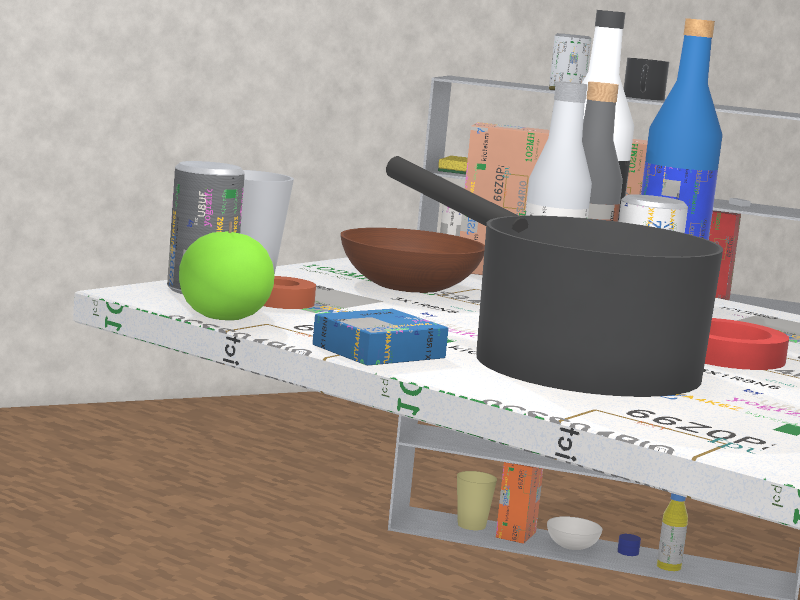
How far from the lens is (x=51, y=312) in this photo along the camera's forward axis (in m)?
3.990

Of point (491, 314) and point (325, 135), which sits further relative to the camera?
point (325, 135)

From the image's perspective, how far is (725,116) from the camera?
16.320 feet

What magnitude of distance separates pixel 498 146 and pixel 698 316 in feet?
1.644

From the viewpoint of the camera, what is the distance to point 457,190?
146.1 centimetres

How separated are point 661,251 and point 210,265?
401 mm

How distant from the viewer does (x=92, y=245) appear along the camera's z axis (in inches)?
157.76

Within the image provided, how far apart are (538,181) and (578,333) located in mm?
275

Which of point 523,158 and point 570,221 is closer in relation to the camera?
point 570,221

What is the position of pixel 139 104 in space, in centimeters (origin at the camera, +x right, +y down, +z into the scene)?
(-65.4, -49.1, 399.1)

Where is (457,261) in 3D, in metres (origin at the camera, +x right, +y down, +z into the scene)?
(0.058, -0.039, 1.597)

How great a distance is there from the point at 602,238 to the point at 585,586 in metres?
1.809

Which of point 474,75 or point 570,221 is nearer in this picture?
point 570,221

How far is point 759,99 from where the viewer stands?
5031mm

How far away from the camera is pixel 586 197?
1506 mm

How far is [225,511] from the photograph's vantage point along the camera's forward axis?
3.368 m

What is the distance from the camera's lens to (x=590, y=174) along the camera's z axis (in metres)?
1.552

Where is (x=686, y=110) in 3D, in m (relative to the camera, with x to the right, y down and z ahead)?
(0.294, -0.194, 1.628)

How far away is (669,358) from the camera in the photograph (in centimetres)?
128.1

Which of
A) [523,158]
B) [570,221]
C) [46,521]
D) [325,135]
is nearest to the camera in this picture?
[570,221]

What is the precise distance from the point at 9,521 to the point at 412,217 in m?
1.666

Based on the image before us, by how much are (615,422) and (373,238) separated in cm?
57.4

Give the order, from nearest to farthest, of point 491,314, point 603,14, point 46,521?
point 491,314 → point 603,14 → point 46,521
